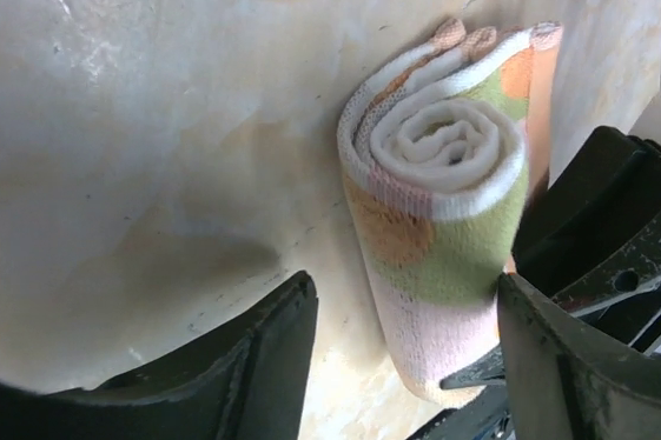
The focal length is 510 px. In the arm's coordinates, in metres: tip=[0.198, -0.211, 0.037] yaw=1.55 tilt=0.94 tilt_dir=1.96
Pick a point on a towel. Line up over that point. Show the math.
Towel: at (443, 113)
Going straight down, the gripper lands at: (386, 275)
Offset right in the image ~ 0.026 m
Offset up in the image ~ 0.043 m
Image right, in the arm's axes = (cos(yaw), sin(yaw)) = (cos(1.55), sin(1.55)) = (0.021, 1.000)
Image up, in the arm's axes = (-sin(yaw), cos(yaw)) = (-1.000, 0.021)
Move = offset right * image right + offset up * image up = 0.026 * (0.021, 1.000) + 0.043 * (-1.000, 0.021) = (-0.042, 0.027) m
Target = tip + move = (0.198, -0.211) + (-0.042, 0.027) = (0.156, -0.184) m
Distance to move = sqrt((-0.042)**2 + 0.027**2) = 0.050 m
Lined up to begin with (within 0.02 m)? 0.050 >= 0.02, so no
